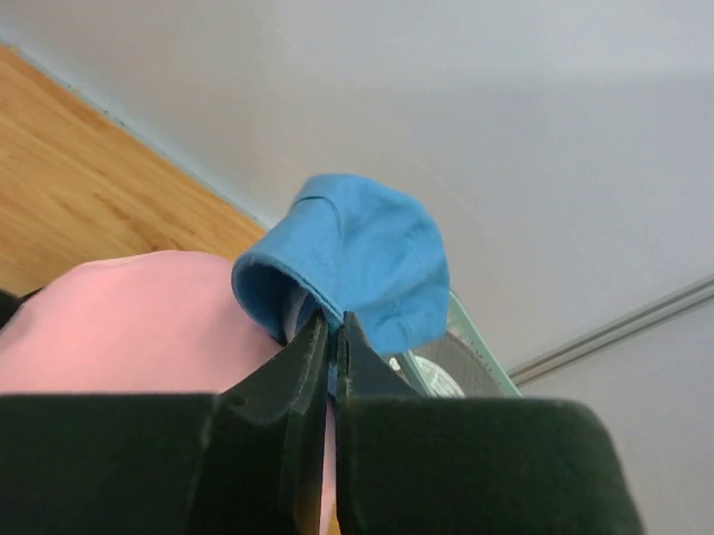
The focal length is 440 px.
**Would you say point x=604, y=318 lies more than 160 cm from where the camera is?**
no

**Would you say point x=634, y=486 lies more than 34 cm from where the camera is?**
yes

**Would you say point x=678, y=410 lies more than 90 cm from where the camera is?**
no

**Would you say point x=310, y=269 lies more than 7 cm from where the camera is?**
yes

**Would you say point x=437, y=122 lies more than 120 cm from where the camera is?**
no

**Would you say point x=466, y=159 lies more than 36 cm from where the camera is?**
yes

